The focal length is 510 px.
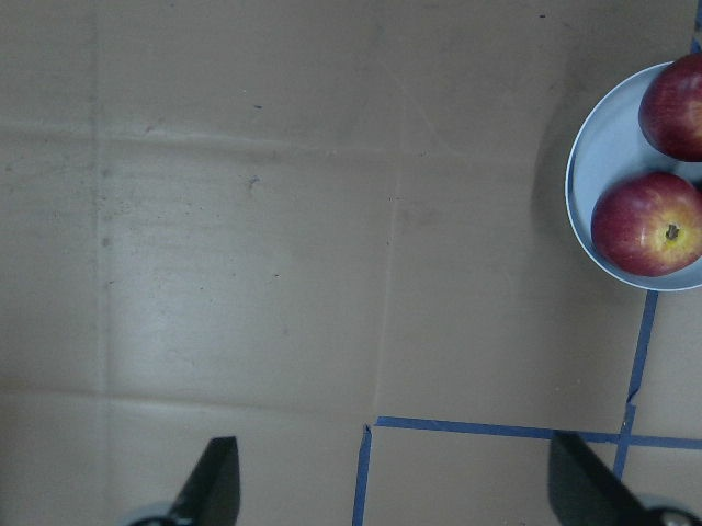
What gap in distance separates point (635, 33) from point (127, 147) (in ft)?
1.387

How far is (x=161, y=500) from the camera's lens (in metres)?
0.482

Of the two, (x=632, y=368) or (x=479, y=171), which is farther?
(x=632, y=368)

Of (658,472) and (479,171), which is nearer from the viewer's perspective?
(479,171)

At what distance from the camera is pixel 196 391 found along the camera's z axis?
0.461m

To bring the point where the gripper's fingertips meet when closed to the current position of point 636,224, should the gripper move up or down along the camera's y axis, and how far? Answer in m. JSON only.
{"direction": "up", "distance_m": 0.087}

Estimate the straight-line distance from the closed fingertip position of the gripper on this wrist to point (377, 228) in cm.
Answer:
28.8

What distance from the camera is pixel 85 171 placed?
1.398 ft

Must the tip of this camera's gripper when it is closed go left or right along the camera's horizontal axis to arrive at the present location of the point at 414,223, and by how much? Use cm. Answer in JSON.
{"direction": "right", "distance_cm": 4.0}

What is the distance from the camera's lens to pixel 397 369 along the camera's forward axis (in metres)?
0.457

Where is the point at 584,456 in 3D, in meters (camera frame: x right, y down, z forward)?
(0.058, 0.048, 0.128)

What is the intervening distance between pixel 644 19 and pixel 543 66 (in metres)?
0.086

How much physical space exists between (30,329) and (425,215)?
14.24 inches

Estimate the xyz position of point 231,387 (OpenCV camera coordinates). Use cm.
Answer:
(-10.9, 11.1, 46.0)

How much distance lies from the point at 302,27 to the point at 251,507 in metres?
0.431

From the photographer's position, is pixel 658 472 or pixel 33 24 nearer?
pixel 33 24

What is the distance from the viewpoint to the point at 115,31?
407 mm

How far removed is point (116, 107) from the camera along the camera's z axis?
417 millimetres

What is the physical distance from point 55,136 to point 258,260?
0.642ft

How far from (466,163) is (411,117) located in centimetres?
5.9

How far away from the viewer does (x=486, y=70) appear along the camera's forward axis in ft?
1.348

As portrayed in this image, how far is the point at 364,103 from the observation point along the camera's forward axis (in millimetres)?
416

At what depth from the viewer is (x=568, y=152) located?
0.422m

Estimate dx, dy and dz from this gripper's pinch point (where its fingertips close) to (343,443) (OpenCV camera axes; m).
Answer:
(-0.020, 0.107, 0.309)

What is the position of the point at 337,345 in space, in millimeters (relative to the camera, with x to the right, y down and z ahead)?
(-13, 72, 453)
